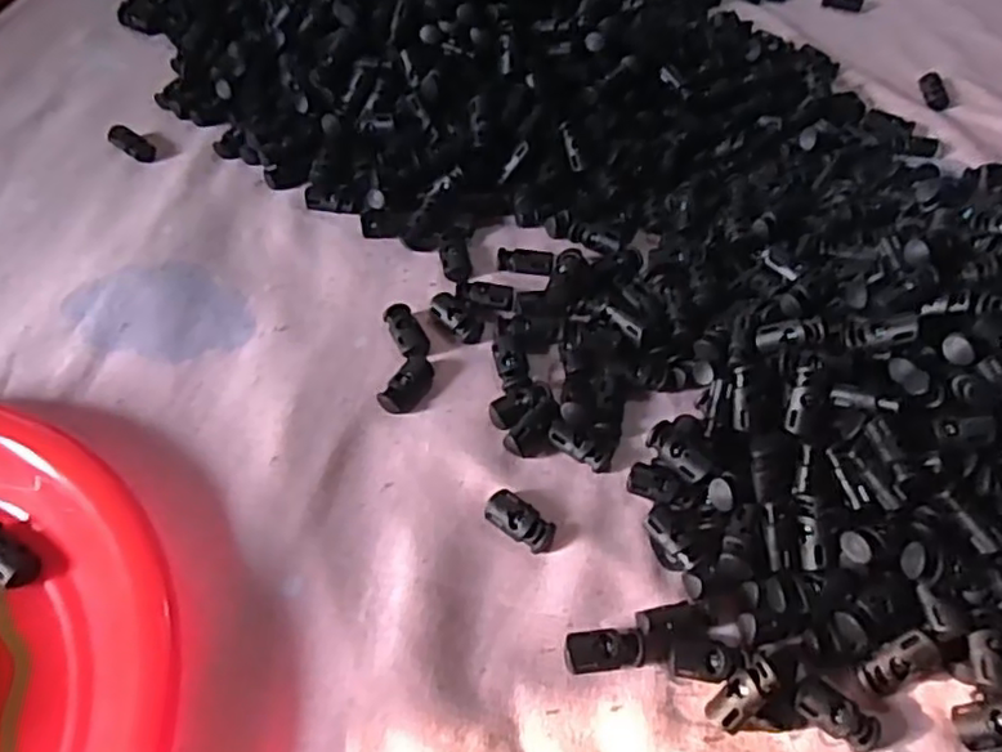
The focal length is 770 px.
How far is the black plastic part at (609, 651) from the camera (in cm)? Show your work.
Opposite edges: (565, 654), (643, 645)
True size ≈ 2.8 cm
Apparent size = √((643 − 565)² + (654 − 645)²) = 79 px
Distance from the camera = focal length × true size ÷ apparent size = 770 × 2.8 ÷ 79 = 27.3 cm
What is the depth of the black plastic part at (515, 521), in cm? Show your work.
Opposite edges: (489, 498), (553, 543)
True size ≈ 3.0 cm
Apparent size = √((553 − 489)² + (543 − 498)²) = 78 px
Distance from the camera = focal length × true size ÷ apparent size = 770 × 3.0 ÷ 78 = 29.6 cm
